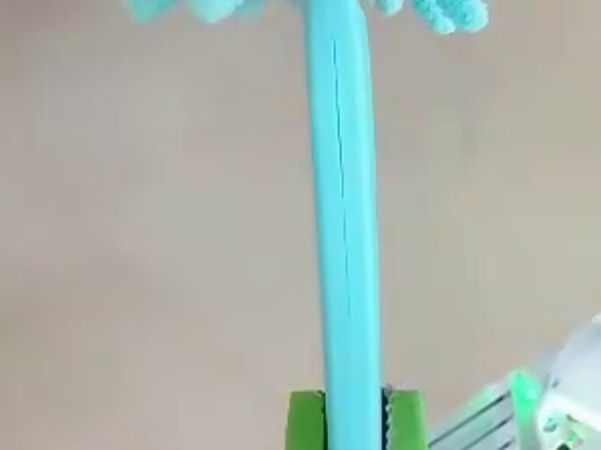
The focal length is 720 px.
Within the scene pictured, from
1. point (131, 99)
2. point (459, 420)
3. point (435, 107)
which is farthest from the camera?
point (459, 420)

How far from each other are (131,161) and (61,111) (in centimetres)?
4.3

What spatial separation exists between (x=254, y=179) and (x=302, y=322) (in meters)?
0.087

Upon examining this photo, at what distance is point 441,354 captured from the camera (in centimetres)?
46.5

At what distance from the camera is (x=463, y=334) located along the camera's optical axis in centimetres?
47.5

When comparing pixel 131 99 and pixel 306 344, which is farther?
pixel 306 344

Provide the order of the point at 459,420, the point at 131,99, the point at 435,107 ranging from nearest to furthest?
the point at 131,99 < the point at 435,107 < the point at 459,420

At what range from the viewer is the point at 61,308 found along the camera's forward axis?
33.2 cm

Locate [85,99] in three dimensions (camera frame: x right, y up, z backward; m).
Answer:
(-0.101, 0.059, -0.328)

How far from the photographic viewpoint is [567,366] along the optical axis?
722mm

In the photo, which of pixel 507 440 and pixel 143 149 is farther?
pixel 507 440

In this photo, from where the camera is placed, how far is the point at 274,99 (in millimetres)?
382

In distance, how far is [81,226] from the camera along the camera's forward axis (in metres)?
0.334

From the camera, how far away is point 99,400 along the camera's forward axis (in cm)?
34.7

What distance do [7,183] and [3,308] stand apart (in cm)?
5.8

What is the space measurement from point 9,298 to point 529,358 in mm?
369

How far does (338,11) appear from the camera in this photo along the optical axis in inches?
4.63

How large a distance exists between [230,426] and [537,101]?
0.304 metres

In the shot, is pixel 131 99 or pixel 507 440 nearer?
pixel 131 99

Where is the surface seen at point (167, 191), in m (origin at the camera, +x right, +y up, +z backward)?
(-0.066, 0.017, -0.356)

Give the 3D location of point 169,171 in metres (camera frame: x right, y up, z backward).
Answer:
(-0.065, 0.027, -0.356)

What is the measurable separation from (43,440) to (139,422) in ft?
0.169

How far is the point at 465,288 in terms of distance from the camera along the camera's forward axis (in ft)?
1.542
